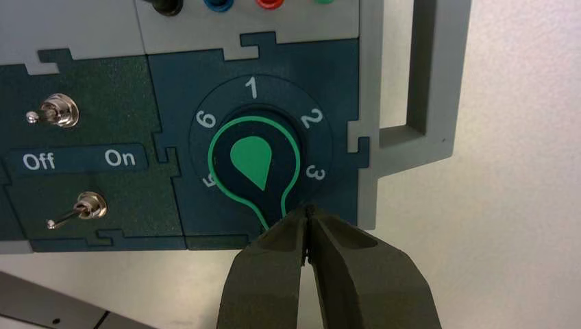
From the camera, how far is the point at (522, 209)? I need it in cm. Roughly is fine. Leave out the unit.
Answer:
25
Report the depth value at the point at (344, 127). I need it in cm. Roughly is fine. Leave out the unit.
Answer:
14
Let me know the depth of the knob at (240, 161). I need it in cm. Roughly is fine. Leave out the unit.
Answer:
13
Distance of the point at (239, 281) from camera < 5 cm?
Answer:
no
